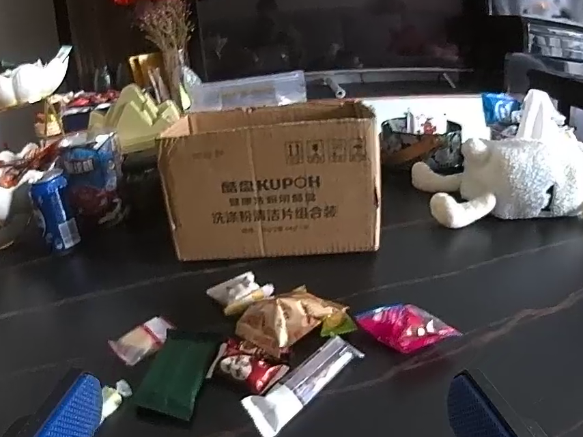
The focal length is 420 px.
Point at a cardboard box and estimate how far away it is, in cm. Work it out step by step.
Pixel: (285, 180)
Endpoints: (163, 187), (380, 173)
Span in the image = sqrt((380 - 163)**2 + (187 - 173)**2) = 217 px
Actual span ~ 23.1 cm
Distance from the camera = focal length * actual span / span in the image = 420 * 23.1 / 217 = 44.7 cm
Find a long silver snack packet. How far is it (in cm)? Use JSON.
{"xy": [269, 412], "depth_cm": 27.7}
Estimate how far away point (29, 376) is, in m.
0.335
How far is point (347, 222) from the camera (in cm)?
45.0
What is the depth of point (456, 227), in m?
0.502
